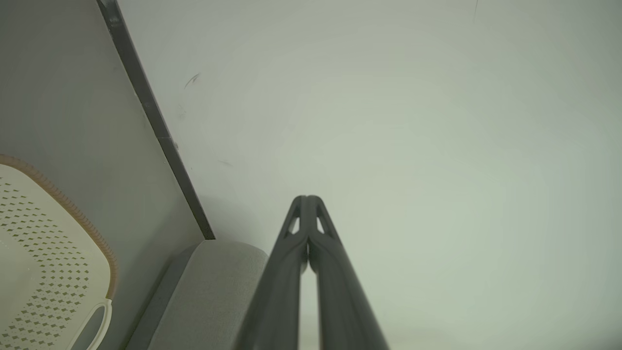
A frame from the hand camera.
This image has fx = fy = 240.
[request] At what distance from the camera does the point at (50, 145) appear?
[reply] 43.2cm.
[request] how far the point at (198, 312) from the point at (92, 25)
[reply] 77.3cm.
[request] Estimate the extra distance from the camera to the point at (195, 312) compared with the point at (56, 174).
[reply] 18.7cm.
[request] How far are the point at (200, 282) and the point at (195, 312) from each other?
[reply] 9.6cm.
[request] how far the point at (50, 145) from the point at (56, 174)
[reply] 5.8cm.
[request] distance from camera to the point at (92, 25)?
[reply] 53.0cm.
